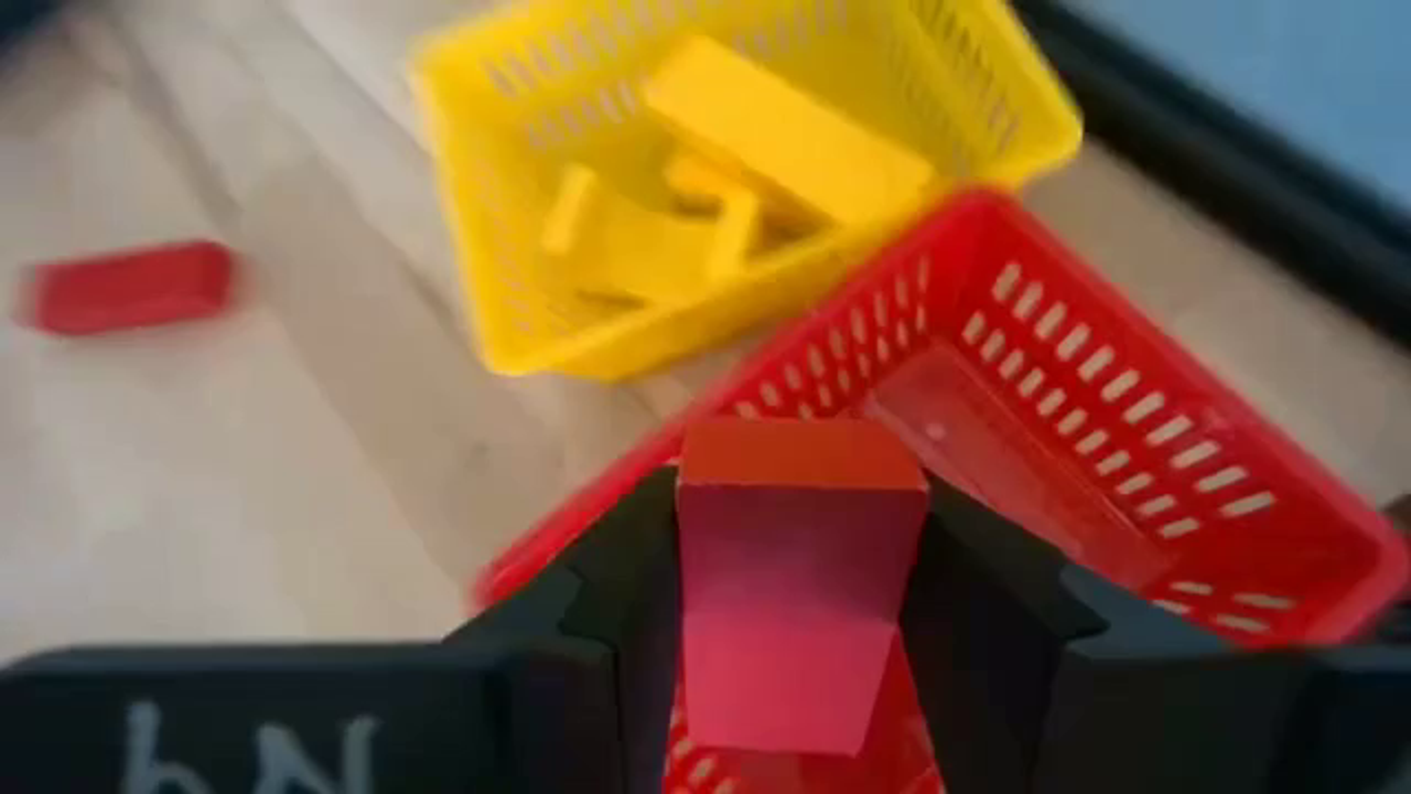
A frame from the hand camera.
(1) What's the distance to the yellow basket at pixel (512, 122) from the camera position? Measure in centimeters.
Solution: About 22.6 cm.
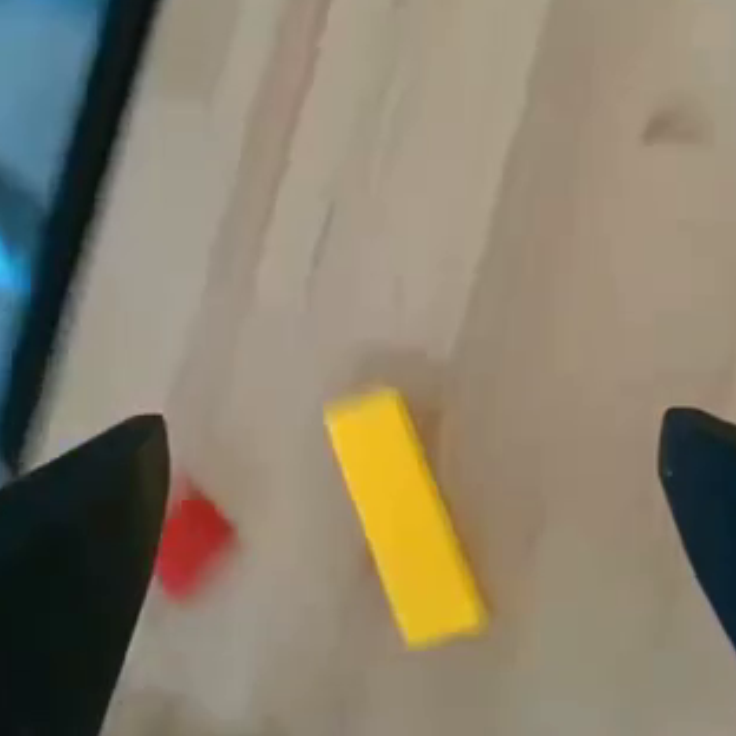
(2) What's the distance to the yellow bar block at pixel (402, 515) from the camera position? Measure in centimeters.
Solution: About 27.2 cm.
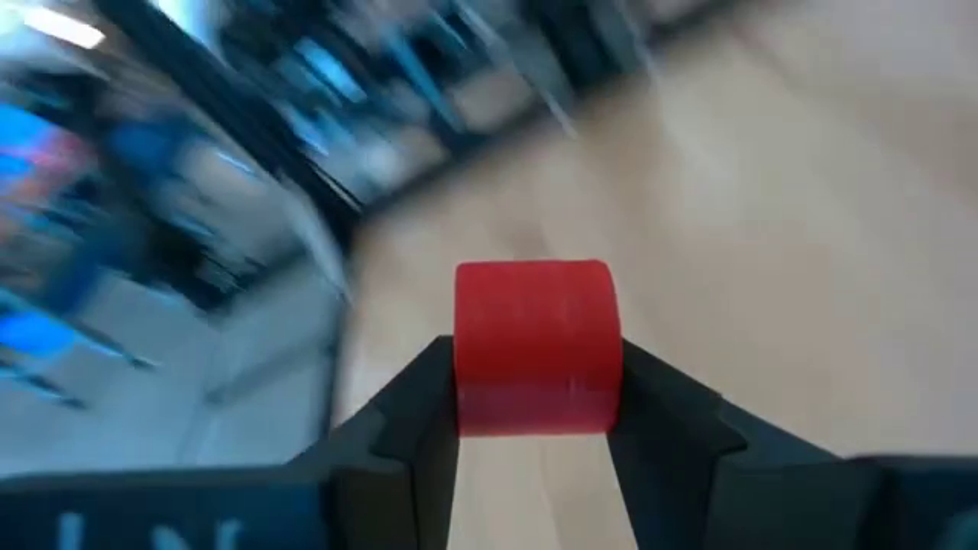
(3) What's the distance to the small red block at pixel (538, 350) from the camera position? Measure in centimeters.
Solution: About 8.5 cm.
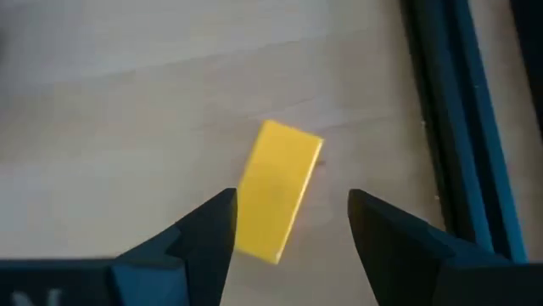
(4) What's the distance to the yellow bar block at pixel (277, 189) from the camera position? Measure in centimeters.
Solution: About 12.6 cm.
